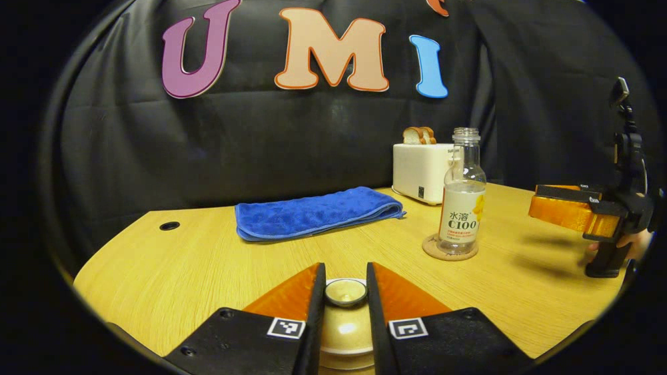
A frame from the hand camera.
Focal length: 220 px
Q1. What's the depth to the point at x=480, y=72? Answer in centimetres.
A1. 63.6

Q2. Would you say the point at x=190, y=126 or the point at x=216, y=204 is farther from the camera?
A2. point at x=216, y=204

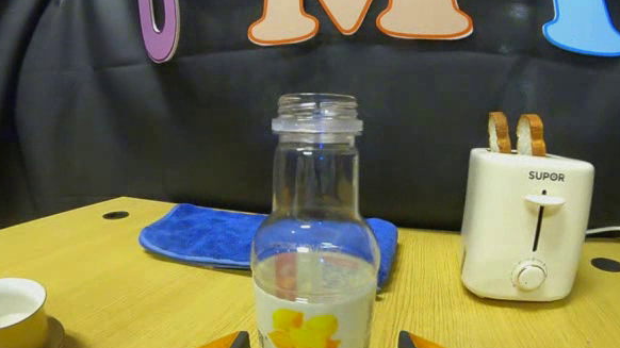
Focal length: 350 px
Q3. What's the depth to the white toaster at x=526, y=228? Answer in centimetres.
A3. 25.8

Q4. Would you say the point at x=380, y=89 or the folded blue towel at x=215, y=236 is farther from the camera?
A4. point at x=380, y=89

